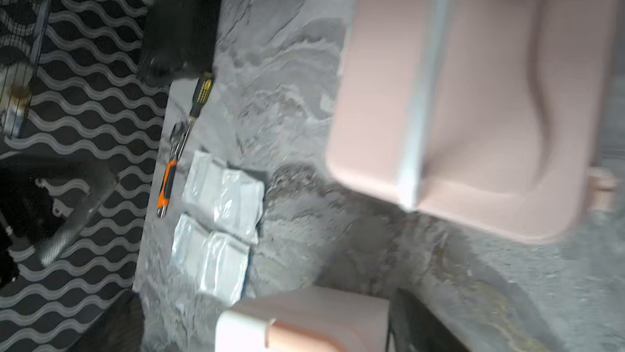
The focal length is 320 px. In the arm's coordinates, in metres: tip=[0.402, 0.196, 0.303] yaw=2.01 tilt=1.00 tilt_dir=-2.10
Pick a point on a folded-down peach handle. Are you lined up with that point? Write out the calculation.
Folded-down peach handle: at (303, 345)
Where the gripper would land if lowered vertically: (473, 261)
Gap right in the image ≈ -0.092 m
Gap up in the image ≈ -0.053 m
Image right, in the arm's axes = (cos(yaw), sin(yaw)) = (cos(2.01), sin(2.01)) = (-0.425, 0.905)
Image up, in the arm's axes = (-sin(yaw), cos(yaw)) = (-0.905, -0.425)
Move = gap right × image right + gap up × image up = -0.092 × (-0.425, 0.905) + (-0.053) × (-0.905, -0.425) = (0.087, -0.061) m
New position = tip + move = (0.402, 0.196) + (0.087, -0.061) = (0.489, 0.135) m
Distance to move = √(0.087² + (-0.061)²) = 0.106 m
Lined up (within 0.02 m)? 0.106 ≥ 0.02, so no
